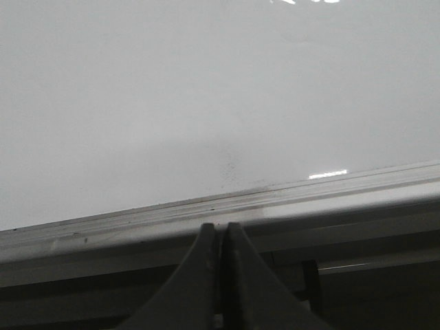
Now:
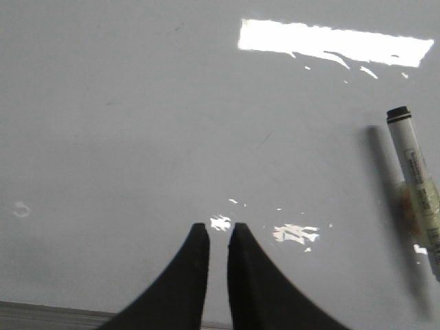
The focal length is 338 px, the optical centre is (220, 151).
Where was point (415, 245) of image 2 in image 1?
out of view
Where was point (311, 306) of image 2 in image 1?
on the gripper
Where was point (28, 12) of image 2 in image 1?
out of view
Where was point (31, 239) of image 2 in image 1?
[96, 149]
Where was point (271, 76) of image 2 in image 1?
out of view
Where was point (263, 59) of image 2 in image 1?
out of view
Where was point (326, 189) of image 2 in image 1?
out of view
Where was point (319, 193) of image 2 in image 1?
out of view
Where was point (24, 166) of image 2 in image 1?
[65, 81]
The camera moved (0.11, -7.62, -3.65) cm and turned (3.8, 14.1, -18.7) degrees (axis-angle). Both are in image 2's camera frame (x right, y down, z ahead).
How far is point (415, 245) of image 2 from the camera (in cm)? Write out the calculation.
Same point in image 1: out of view, so can't triangulate
Depth ≈ 24.0 cm
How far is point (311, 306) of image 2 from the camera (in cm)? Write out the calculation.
Same point in image 1: it moves with the camera, so can't triangulate
Depth ≈ 7.6 cm
